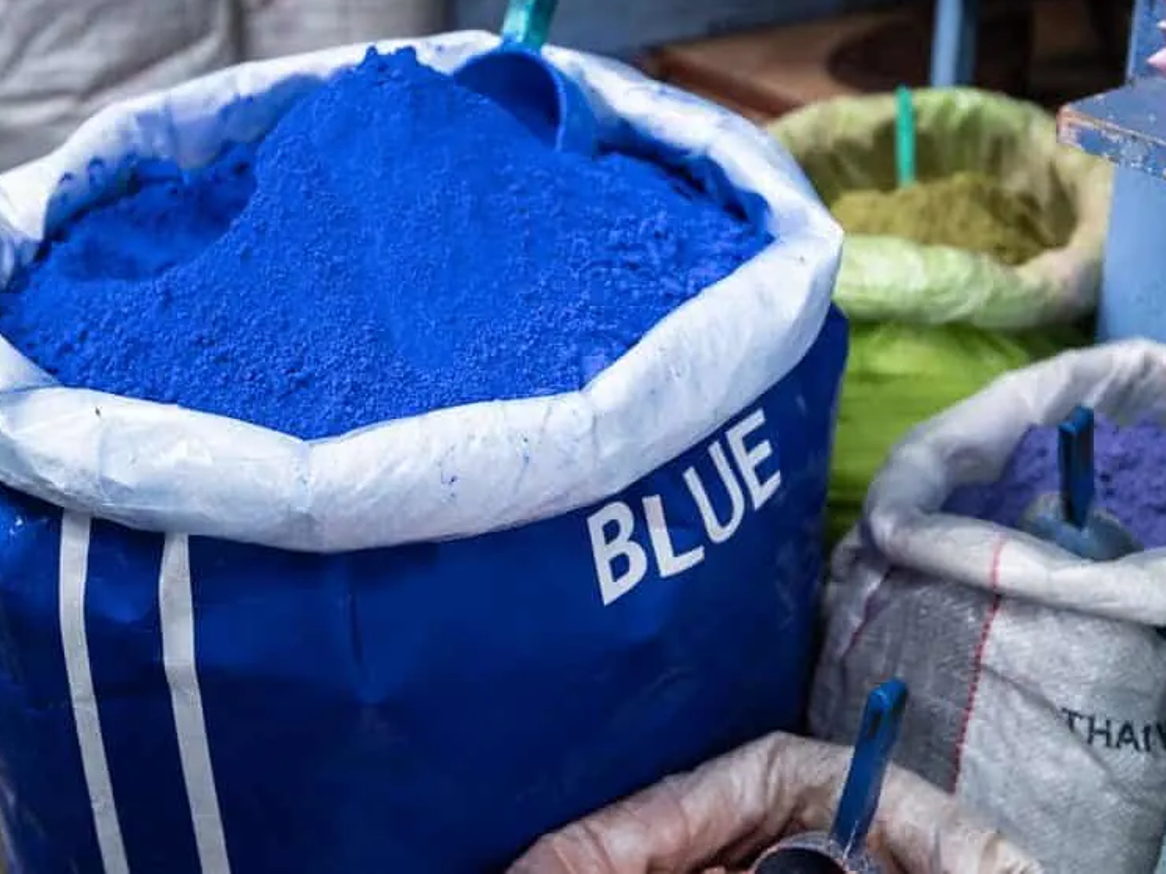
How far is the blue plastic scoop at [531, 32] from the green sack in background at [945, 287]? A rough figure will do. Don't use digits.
thirty-nine centimetres
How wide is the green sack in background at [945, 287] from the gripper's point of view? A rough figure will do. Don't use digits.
thirty-nine centimetres
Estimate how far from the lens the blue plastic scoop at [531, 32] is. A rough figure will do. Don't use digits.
one hundred ninety-three centimetres
